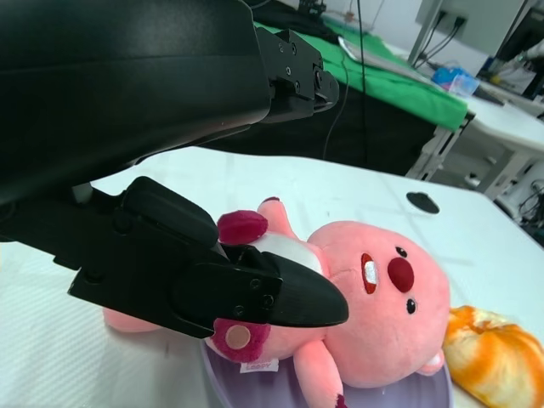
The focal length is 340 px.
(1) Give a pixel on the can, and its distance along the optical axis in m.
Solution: I can't find the can in this picture.
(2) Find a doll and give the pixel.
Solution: (383, 297)
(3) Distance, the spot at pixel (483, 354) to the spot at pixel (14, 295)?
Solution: About 0.362 m.
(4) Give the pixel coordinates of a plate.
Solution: (256, 387)
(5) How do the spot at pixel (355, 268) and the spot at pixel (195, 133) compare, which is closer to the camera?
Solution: The spot at pixel (195, 133).
